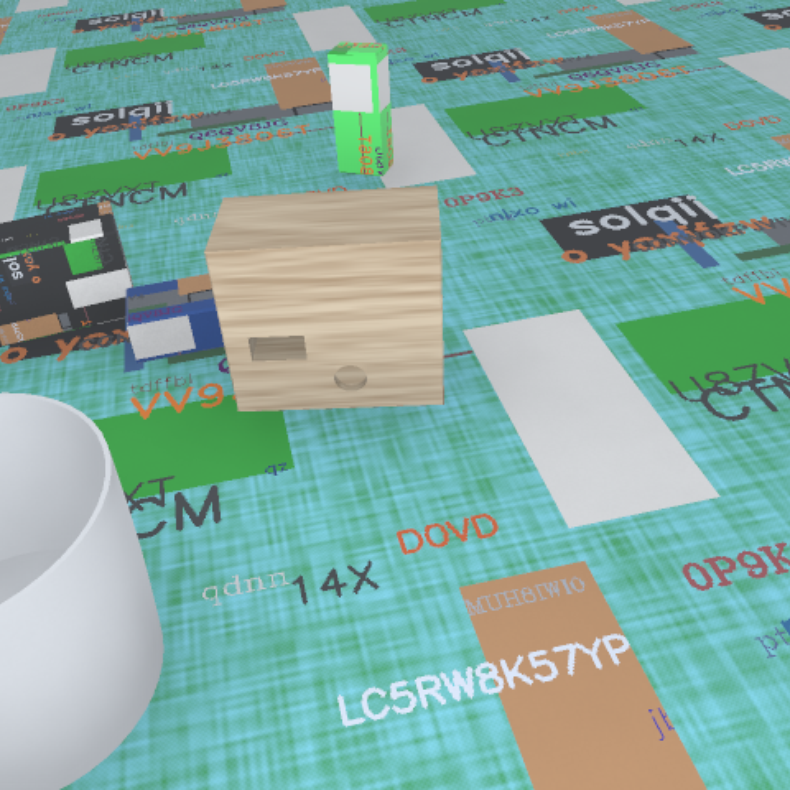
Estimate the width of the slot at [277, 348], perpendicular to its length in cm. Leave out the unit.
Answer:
0.8
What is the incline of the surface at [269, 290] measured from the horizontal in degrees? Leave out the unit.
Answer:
90
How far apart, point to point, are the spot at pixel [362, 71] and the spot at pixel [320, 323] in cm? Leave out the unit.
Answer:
16.1
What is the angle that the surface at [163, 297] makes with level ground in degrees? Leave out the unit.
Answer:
0
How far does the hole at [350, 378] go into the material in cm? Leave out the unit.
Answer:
0.3
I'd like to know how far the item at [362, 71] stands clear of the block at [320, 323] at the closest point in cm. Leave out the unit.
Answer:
12.6
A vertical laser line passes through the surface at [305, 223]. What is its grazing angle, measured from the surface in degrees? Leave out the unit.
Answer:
90
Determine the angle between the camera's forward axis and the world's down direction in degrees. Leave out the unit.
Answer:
51
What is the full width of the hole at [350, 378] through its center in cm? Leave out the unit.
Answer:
0.9
